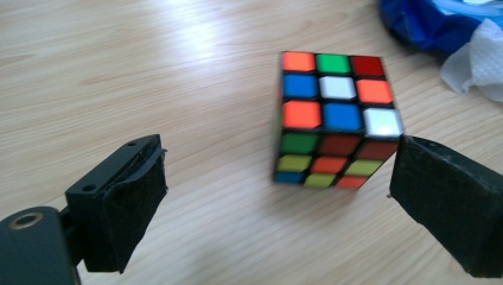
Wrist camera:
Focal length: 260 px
1. how long is the thing, the scrambled colour cube at 335,119
[centimeters]
7.4 centimeters
2. Depth to the scrambled colour cube at 335,119, please. [centimeters]
10.7 centimeters
3. Please work out how wide the scrambled colour cube at 335,119 is. [centimeters]
4.9 centimeters
